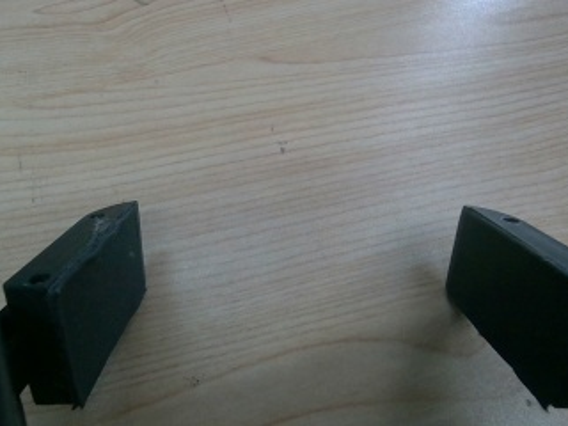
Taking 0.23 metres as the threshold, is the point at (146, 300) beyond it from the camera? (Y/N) N.
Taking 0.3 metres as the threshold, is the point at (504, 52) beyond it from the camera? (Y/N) N.
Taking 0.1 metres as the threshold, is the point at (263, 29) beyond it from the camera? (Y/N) Y.
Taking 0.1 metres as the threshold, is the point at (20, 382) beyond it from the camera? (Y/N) N.
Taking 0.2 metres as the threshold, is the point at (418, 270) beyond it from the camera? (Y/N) N.
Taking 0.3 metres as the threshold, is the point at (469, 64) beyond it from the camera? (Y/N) N.
